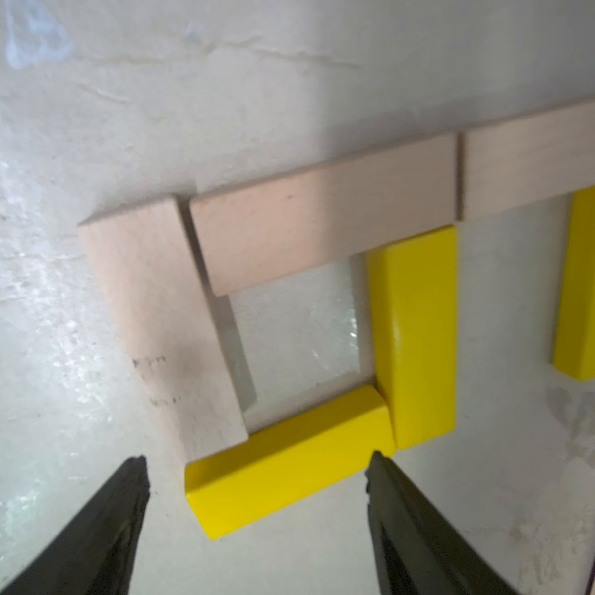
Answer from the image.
sensor-to-yellow bar at pixel (318,447) distance:
5.6 inches
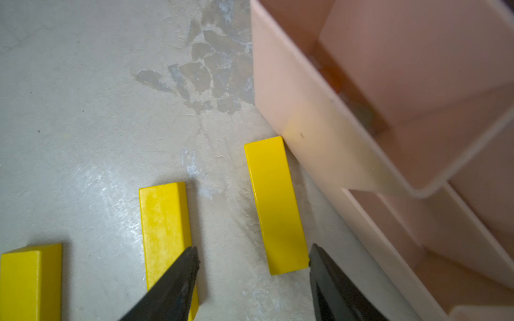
sensor-to-gripped yellow bar at pixel (40,297) distance:
5.0 inches
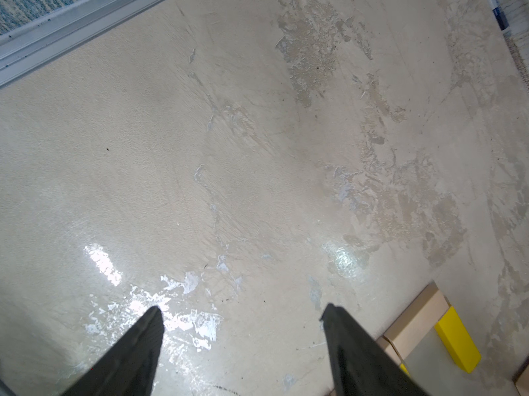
sensor-to-yellow bar at pixel (449,327) distance:
11.1 inches
